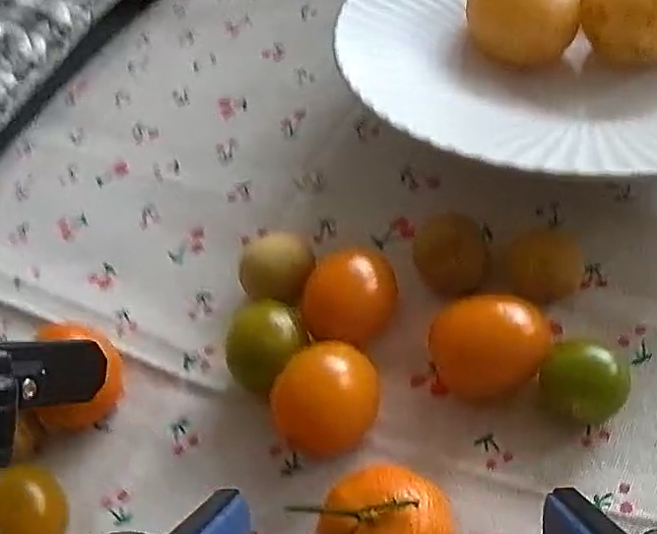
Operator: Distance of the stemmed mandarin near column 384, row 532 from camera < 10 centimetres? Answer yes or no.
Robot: No
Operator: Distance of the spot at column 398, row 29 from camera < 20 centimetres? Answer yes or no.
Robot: No
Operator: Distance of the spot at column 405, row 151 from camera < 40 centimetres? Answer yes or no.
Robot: Yes
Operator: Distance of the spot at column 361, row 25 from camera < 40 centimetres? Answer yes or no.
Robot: Yes
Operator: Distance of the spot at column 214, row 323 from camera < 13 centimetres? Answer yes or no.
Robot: No
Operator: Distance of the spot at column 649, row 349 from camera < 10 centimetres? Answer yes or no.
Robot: No
